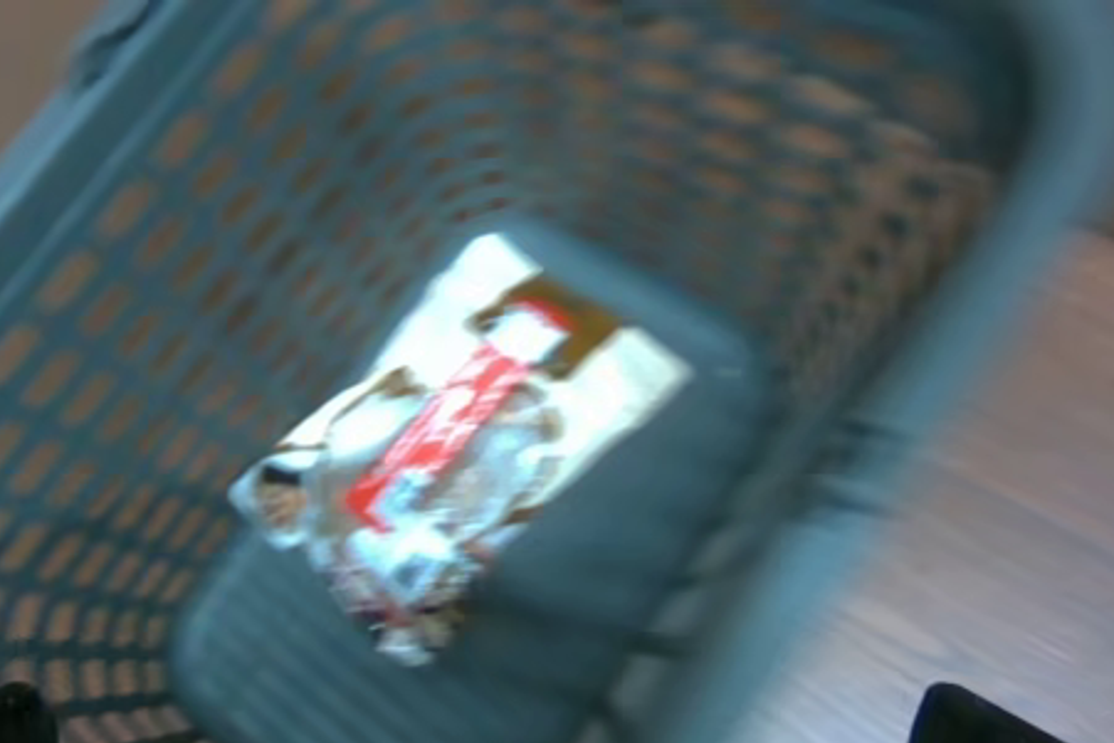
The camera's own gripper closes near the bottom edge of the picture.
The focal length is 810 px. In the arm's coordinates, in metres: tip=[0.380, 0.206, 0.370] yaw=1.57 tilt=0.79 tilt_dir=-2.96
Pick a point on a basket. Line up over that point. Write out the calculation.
Basket: pixel (801, 171)
Where the gripper would land: (582, 713)
Gap right in the image ≈ 0.103 m
Gap up in the image ≈ 0.212 m
Image right, in the arm's axes = (cos(yaw), sin(yaw)) = (cos(1.57), sin(1.57)) = (0.001, 1.000)
Image up, in the arm's axes = (-sin(yaw), cos(yaw)) = (-1.000, 0.001)
Move = gap right * image right + gap up * image up = 0.103 * (0.001, 1.000) + 0.212 * (-1.000, 0.001) = (-0.212, 0.103) m
Target = tip + move = (0.380, 0.206) + (-0.212, 0.103) = (0.168, 0.309) m
Length of the move = sqrt((-0.212)^2 + 0.103^2) = 0.236 m
Lined up already (within 0.02 m)? 0.236 >= 0.02, so no
